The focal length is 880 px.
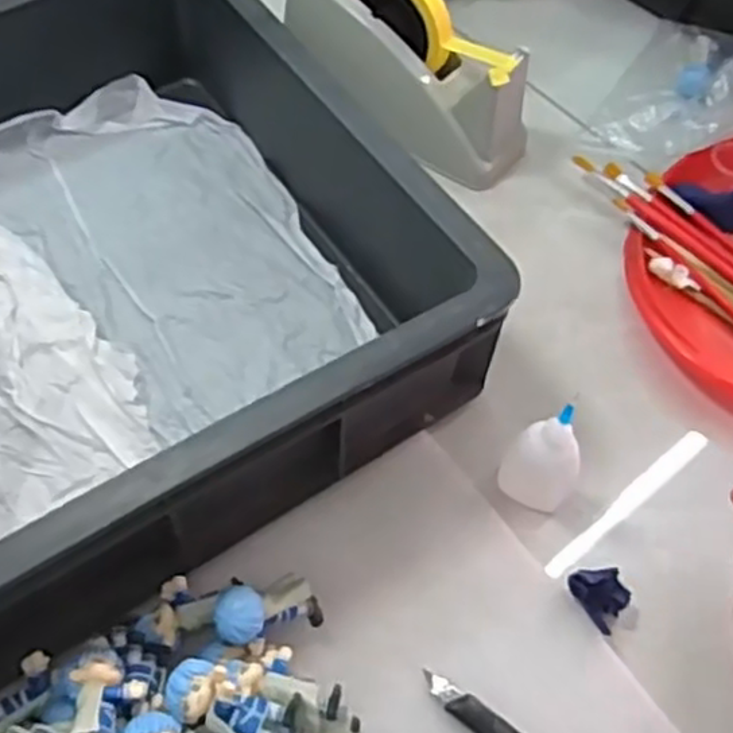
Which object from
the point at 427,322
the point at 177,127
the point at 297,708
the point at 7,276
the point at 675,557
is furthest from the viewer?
the point at 177,127

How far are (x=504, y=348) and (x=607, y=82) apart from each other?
11.87 inches

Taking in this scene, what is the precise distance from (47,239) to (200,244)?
0.361 feet

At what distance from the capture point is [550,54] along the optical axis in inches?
30.57

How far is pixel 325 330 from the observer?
1.945 feet

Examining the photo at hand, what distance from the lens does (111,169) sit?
2.194 feet

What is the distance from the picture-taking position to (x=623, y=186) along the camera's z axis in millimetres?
660

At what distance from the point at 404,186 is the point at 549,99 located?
280 millimetres

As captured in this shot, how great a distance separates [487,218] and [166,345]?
0.27 m

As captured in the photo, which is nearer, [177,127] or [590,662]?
[590,662]

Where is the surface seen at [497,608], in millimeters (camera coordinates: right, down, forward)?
(75, 139, 517)

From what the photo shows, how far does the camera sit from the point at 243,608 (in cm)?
46.1

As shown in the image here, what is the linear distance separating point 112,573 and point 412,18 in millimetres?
451

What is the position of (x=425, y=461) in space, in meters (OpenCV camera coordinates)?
(0.036, 0.059, 0.552)

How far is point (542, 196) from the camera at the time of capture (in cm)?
68.8

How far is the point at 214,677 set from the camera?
0.42 m

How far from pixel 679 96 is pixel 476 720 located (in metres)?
0.51

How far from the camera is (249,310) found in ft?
1.98

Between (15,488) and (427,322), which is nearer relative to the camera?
(427,322)

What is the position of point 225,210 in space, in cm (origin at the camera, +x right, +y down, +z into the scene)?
(-10.6, -11.8, 65.1)

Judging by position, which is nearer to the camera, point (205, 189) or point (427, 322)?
point (427, 322)

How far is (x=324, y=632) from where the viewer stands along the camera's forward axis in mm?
498

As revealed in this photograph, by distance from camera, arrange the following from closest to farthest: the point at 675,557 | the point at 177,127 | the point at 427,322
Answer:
the point at 427,322 → the point at 675,557 → the point at 177,127
